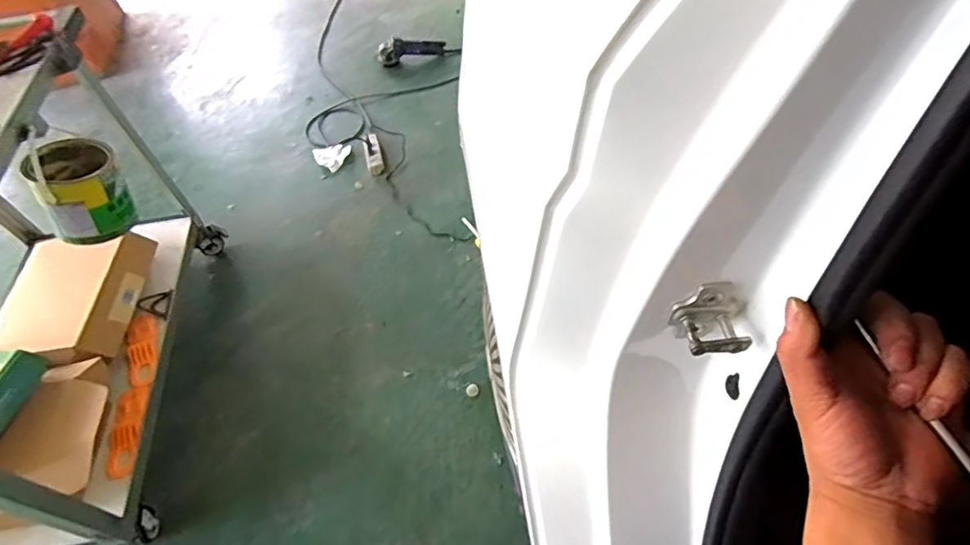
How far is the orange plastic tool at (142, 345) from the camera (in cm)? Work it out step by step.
Edges: (142, 312), (142, 386)
Real size across the view: about 18.9 cm
Size in the image = 386 - 312 = 74 px
Focal length: about 550 px
Depth = focal length * real size / size in the image = 550 * 18.9 / 74 = 140.5 cm
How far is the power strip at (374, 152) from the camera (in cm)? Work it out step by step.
Edges: (368, 133), (379, 175)
Real size across the view: about 15.3 cm
Size in the image = sqrt((379 - 368)^2 + (175 - 133)^2) = 43 px
Depth = focal length * real size / size in the image = 550 * 15.3 / 43 = 195.7 cm
